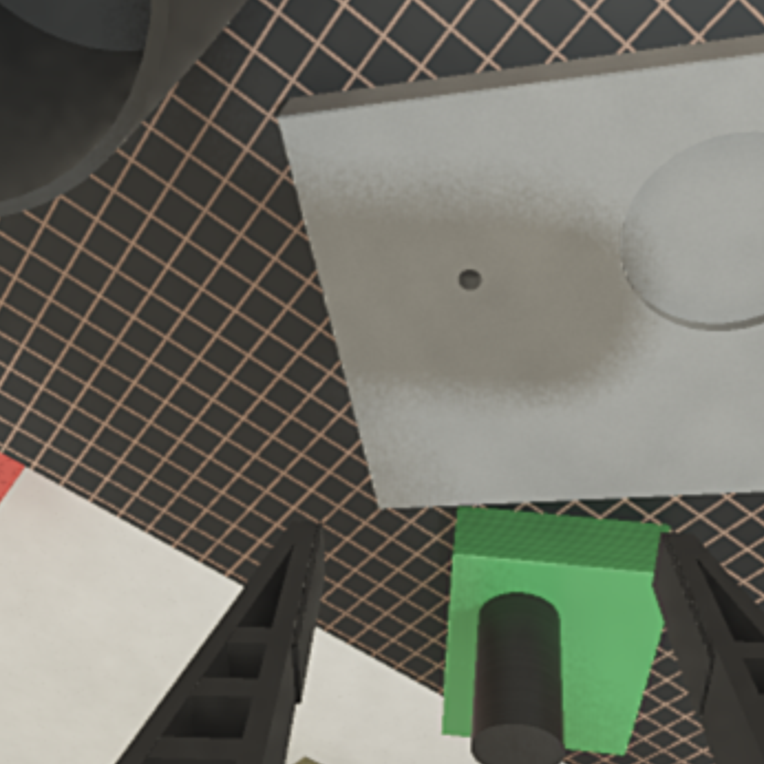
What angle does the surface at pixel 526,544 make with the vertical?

0 degrees

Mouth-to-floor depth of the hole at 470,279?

0.6cm

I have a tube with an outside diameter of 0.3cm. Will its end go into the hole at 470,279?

Yes

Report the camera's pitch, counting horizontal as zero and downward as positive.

53 degrees

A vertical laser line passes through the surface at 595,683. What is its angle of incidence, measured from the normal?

0 degrees

